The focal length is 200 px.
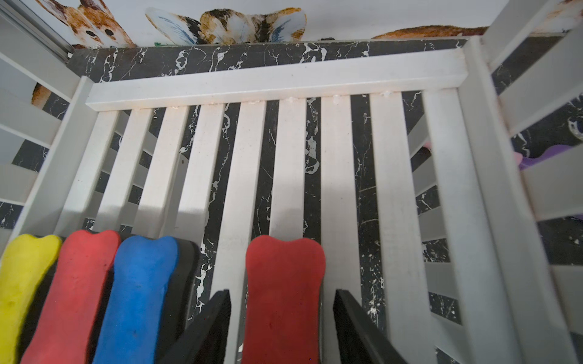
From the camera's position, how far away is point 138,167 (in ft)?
0.521

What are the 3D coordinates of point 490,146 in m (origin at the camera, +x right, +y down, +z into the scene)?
(0.107, -0.018, 0.105)

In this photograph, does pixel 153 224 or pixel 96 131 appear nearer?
pixel 153 224

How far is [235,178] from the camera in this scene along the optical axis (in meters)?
0.135

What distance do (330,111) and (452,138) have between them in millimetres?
73

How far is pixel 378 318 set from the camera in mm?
207

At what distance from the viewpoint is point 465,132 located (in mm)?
119

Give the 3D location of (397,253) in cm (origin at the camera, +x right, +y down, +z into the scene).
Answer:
(6.0, 3.3, 10.5)

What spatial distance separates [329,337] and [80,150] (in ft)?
0.705

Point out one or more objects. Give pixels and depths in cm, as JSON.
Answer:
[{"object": "red eraser", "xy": [285, 261], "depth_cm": 9.6}]

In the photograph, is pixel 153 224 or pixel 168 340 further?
pixel 153 224

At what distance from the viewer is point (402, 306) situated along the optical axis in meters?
0.097

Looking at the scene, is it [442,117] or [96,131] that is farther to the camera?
[96,131]

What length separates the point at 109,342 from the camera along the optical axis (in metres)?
0.095

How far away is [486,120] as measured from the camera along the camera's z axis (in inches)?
4.26

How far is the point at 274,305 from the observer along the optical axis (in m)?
0.090

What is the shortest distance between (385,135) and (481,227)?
0.215 ft

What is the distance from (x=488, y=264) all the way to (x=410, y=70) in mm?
109
